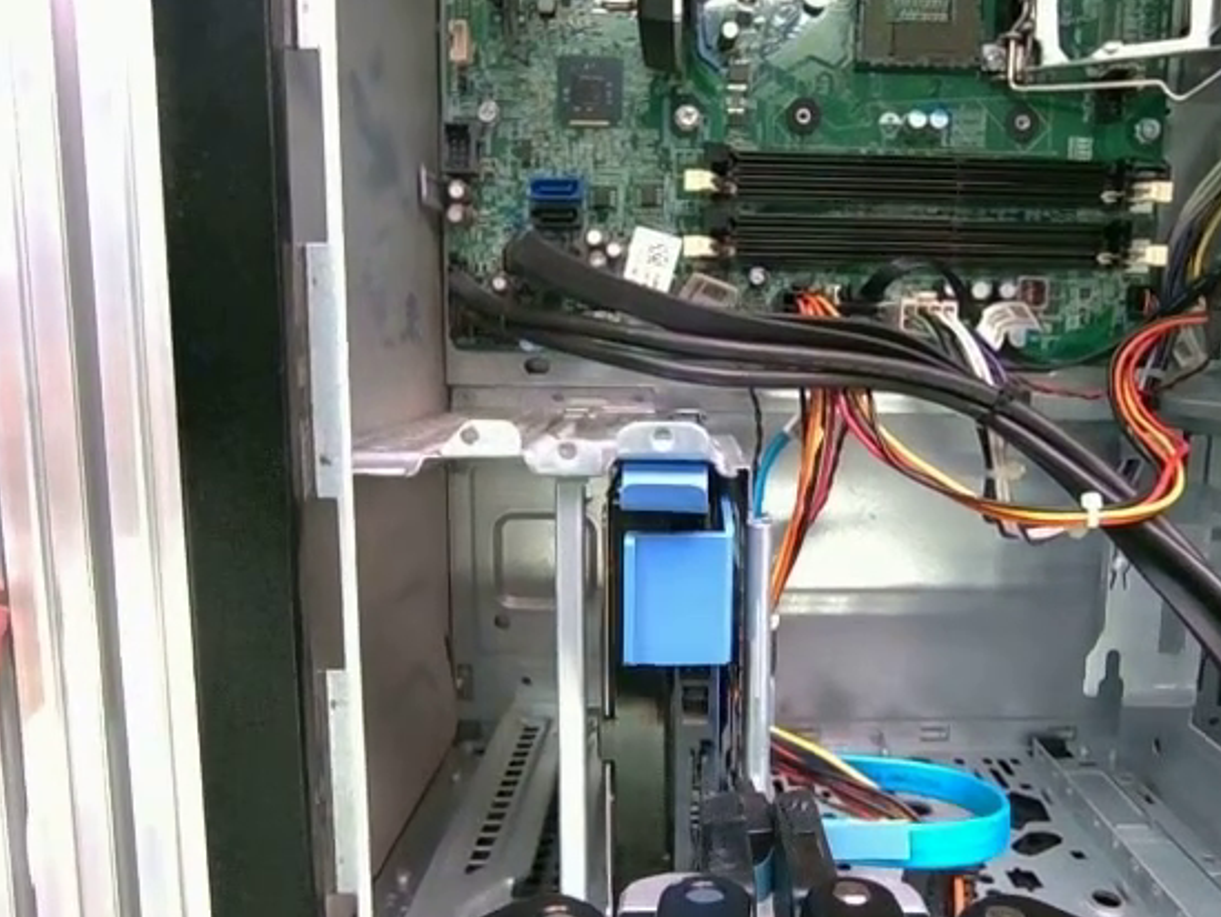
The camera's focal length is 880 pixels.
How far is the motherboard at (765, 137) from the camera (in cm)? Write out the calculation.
Actual size ~ 24.3 cm
Edge pixels: (445, 137), (1164, 137)
Size in the image = 1164 - 445 = 719 px
Depth = focal length * actual size / size in the image = 880 * 24.3 / 719 = 29.7 cm
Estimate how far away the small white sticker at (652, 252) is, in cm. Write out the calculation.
Actual size ~ 1.5 cm
Edge pixels: (643, 286), (659, 232)
Size in the image = sqrt((659 - 643)**2 + (286 - 232)**2) = 56 px
Depth = focal length * actual size / size in the image = 880 * 1.5 / 56 = 23.6 cm
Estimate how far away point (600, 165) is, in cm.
29.6
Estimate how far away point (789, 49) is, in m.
0.293
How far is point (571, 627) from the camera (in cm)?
17.6
